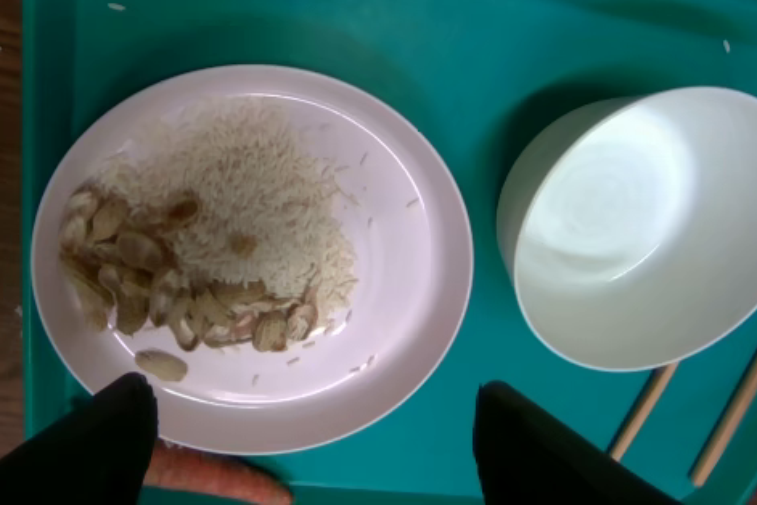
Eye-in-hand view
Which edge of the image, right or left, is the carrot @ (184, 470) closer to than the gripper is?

left

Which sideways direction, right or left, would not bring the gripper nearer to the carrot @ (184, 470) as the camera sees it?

right

